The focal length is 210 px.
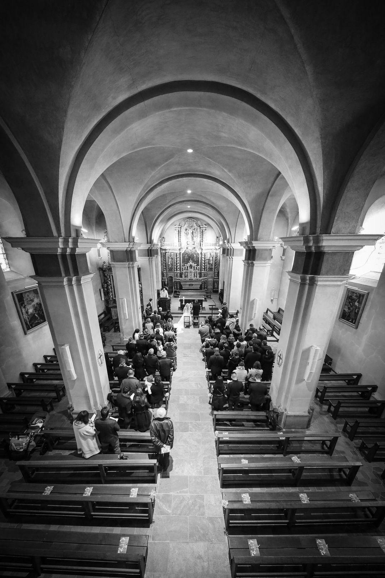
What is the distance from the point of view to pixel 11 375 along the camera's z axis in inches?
252

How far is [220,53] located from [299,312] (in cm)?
449

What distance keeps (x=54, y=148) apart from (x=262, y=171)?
586cm

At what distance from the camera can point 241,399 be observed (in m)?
5.51

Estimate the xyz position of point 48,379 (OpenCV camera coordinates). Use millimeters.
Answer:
(-4604, 2904, 6652)

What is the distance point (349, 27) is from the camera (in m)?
2.28

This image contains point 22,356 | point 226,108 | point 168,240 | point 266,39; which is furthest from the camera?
point 168,240

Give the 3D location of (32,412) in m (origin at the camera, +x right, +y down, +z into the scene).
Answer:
(-4.04, 3.13, 5.25)

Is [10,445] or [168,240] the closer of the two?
[10,445]

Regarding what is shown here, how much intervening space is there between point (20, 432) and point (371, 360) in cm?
924

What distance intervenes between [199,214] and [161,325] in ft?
45.6

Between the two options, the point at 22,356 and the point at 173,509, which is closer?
the point at 173,509

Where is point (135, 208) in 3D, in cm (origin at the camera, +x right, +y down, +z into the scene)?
(-223, -313, 812)

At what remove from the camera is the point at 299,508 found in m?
3.06

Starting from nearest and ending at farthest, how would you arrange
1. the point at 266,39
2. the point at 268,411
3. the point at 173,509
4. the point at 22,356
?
the point at 266,39, the point at 173,509, the point at 268,411, the point at 22,356

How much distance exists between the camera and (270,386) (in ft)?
19.8

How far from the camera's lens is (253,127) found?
4281mm

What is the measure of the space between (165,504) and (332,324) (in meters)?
4.49

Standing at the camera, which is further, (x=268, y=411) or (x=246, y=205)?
(x=246, y=205)

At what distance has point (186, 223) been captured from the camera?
21156 mm

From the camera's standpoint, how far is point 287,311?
15.5 feet

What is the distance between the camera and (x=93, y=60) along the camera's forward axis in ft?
8.78

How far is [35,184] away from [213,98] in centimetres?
363
